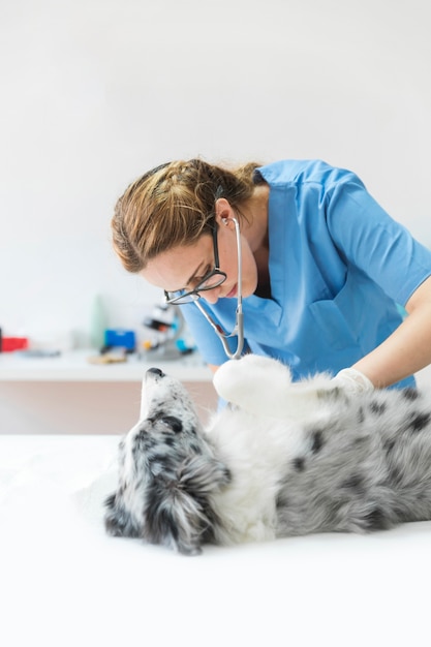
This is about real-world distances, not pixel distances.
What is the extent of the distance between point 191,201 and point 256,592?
2.85 ft

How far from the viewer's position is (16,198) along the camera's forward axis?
335cm

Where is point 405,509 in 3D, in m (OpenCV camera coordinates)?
(0.35, 0.34, 1.16)

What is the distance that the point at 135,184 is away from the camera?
59.6 inches

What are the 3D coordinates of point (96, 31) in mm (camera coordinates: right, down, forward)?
(-593, -1457, 3168)

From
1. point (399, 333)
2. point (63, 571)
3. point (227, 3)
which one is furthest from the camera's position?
point (227, 3)

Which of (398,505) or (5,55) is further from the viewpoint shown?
(5,55)

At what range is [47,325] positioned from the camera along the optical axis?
3432 millimetres

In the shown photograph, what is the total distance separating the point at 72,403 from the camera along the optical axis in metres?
3.36

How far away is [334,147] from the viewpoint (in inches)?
125

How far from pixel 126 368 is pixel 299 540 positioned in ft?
6.16

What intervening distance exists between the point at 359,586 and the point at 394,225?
0.86 metres

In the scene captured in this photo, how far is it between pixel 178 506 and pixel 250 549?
0.49 feet

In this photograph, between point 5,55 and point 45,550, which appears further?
point 5,55

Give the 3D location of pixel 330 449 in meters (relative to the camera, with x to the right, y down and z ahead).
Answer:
(0.20, 0.22, 1.12)

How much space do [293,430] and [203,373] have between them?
1718mm

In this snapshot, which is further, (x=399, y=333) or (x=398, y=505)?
(x=399, y=333)

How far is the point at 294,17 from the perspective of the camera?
3.08 m

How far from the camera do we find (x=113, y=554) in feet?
3.51

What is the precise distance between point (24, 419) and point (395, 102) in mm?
2494

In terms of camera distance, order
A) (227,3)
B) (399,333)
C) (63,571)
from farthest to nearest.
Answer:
1. (227,3)
2. (399,333)
3. (63,571)

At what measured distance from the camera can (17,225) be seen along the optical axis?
3377 mm

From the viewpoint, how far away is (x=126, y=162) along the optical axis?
10.7 feet
